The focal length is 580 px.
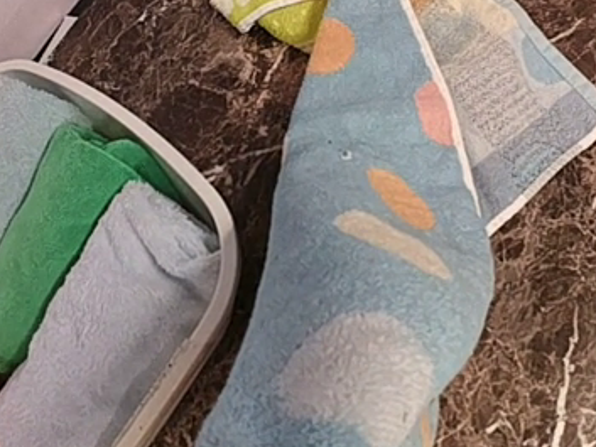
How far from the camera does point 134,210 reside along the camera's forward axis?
29.2 centimetres

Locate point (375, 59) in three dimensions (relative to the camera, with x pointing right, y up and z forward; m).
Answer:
(0.048, 0.102, 0.351)

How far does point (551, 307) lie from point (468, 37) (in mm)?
192

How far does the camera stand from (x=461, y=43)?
0.380 metres

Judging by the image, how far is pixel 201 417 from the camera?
13.31 inches

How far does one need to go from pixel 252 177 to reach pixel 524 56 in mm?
206

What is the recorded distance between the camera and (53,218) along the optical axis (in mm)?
309

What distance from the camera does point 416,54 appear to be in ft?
1.149

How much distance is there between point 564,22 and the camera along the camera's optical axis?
38.5 cm

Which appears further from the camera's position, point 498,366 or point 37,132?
point 37,132

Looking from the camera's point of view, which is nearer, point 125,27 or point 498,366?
point 498,366

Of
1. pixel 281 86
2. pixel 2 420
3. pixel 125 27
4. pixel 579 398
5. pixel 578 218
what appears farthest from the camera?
pixel 125 27

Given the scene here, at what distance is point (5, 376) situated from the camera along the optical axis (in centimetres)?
33.0

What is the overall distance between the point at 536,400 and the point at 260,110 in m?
0.263

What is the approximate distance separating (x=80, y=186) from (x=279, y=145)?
0.140 m

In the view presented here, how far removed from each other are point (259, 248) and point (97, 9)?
0.280m

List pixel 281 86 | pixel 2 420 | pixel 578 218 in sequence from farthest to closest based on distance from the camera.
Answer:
pixel 281 86 → pixel 578 218 → pixel 2 420

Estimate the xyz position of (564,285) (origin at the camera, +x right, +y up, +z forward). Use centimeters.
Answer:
(16.1, -3.7, 32.4)

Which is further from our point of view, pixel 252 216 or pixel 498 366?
pixel 252 216

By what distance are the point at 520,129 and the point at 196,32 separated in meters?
0.256

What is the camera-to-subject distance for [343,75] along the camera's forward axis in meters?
0.349

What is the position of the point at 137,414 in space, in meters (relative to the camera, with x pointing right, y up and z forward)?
(-0.078, -0.092, 0.263)

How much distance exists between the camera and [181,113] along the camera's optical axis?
0.415 m
